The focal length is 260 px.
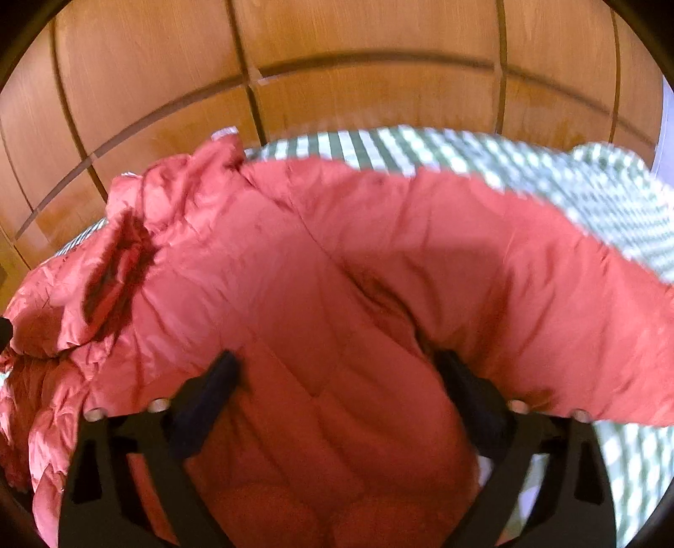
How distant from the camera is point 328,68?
260mm

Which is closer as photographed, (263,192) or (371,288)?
(371,288)

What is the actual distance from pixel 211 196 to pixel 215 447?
19.9 centimetres

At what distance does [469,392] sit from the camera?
7.6 cm

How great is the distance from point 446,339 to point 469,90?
40.7 cm

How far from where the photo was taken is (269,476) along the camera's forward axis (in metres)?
0.072

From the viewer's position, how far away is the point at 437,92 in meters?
0.290

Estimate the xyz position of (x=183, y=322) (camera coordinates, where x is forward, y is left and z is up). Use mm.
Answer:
(125, 87, -21)

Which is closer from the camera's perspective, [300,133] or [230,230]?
[230,230]

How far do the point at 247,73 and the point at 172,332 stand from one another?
343mm

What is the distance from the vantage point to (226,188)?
20.4 centimetres

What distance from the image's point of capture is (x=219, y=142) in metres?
0.219

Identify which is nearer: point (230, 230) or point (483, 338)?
point (483, 338)

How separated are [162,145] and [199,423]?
17.06 inches

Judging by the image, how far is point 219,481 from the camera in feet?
0.232

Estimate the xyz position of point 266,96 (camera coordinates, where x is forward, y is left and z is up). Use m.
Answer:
(0.283, 0.103, 0.268)

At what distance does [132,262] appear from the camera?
15.9cm

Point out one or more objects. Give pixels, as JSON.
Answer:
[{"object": "striped sheet", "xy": [548, 168]}]
